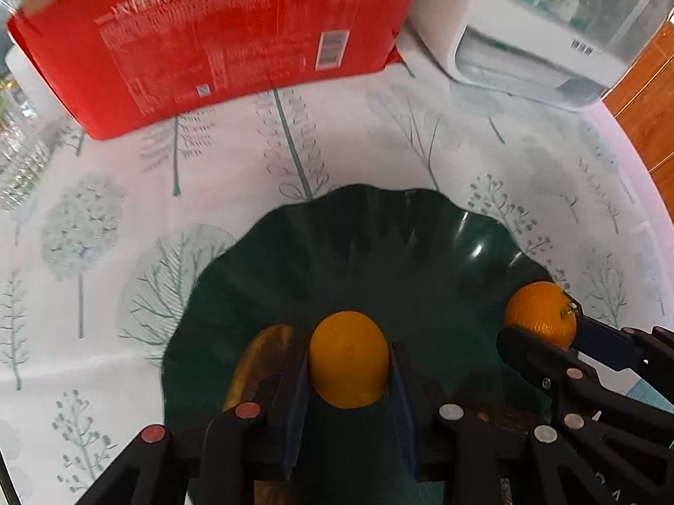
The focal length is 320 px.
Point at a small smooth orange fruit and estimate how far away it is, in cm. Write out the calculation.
Location: (348, 364)
Edge pixels: (309, 362), (389, 358)
Apparent span = √((389 − 309)² + (362 − 358)²) = 80 px
Physical span ≈ 2.9 cm
Depth = focal length × physical span / apparent span = 320 × 2.9 / 80 = 11.6 cm
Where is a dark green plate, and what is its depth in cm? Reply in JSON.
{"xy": [372, 231], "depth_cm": 17.5}
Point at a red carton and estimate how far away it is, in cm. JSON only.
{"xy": [232, 31], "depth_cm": 14.9}
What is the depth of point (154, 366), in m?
0.151
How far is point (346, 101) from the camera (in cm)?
22.9
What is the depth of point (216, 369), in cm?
13.7
